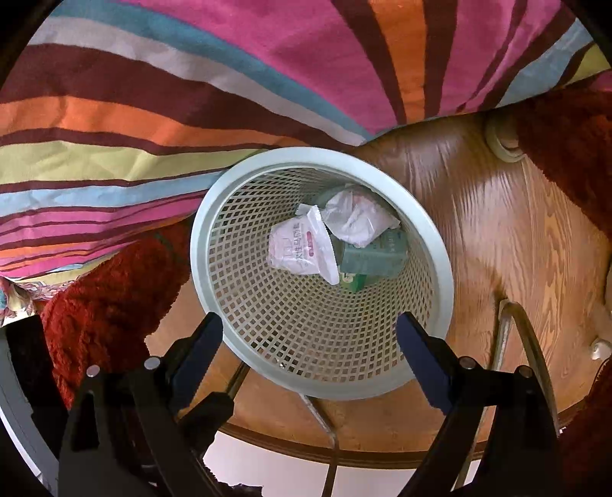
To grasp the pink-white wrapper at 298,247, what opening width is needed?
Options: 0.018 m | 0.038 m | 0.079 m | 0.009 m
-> 0.079 m
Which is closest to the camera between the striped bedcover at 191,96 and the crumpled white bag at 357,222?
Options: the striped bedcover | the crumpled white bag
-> the striped bedcover
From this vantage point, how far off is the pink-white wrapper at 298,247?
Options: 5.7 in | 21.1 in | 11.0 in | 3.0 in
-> 11.0 in
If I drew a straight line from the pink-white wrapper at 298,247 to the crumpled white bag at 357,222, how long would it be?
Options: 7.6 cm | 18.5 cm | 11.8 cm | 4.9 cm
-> 7.6 cm
